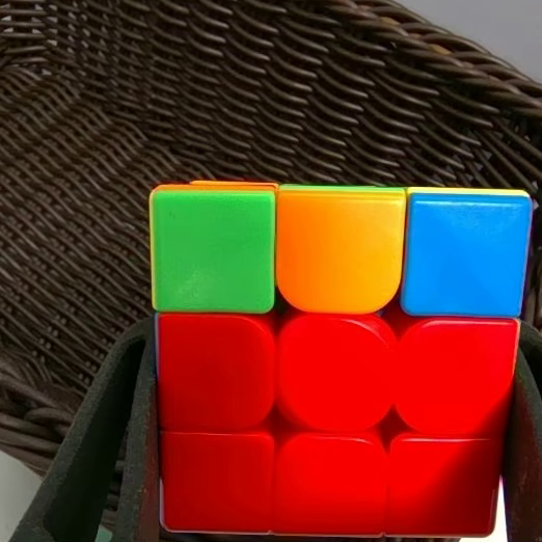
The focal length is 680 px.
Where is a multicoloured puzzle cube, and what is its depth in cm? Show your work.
Pixel: (337, 290)
Edge pixels: (158, 355), (513, 365)
Size in the image = √((513 - 158)² + (365 - 355)²) = 355 px
Actual size ≈ 6.0 cm
Distance = focal length · actual size / size in the image = 680 · 6.0 / 355 = 11.5 cm
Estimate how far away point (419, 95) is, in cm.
24.2
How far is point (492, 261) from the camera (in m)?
0.109
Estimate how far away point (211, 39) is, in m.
0.270
